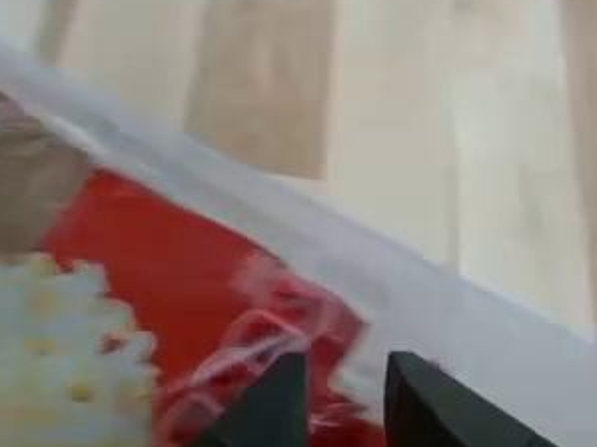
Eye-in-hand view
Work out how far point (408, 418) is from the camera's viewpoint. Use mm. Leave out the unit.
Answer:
95
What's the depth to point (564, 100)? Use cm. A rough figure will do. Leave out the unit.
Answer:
23
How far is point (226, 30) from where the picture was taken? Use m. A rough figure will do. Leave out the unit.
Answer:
0.23
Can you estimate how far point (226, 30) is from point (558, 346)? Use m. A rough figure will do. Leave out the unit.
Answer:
0.15
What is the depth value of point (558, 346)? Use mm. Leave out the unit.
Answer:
187
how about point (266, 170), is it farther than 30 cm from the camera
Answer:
Nope
